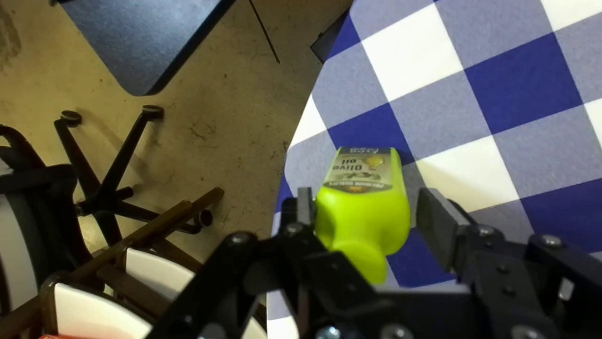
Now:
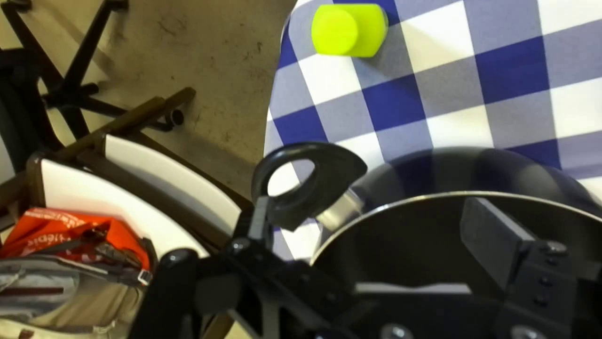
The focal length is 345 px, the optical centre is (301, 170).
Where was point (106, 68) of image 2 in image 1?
[141, 172]
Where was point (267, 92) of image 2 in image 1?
hidden
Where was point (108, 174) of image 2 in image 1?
[127, 291]
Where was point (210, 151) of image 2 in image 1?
hidden
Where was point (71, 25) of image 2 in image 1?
[113, 135]
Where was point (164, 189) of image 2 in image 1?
hidden
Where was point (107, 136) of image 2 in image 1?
[128, 250]
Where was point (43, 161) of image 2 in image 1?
[56, 285]
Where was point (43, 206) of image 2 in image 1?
[55, 333]
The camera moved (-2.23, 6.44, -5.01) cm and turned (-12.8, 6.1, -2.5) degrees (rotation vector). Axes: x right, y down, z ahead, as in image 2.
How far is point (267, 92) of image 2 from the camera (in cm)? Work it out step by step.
Match in image 1: hidden, so can't triangulate
Depth by eye: about 106.4 cm
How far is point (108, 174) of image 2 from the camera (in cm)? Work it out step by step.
Match in image 1: (127, 291)
Lens distortion: small
Corrected for the turn = (127, 291) rotated by (12.8, -6.1, 2.5) degrees = (85, 206)
Shift in y = 206 - 174 = 32 px
Pixels from centre = 206 - 170 = 36 px
Depth = (focal length * move down - pixels from centre * move ahead) / shift = (345 * 6.44 - 36 * (-5.01)) / 32 = (2221.8 - (-180.36)) / 32 = 2402.16 / 32 = 75.1 cm
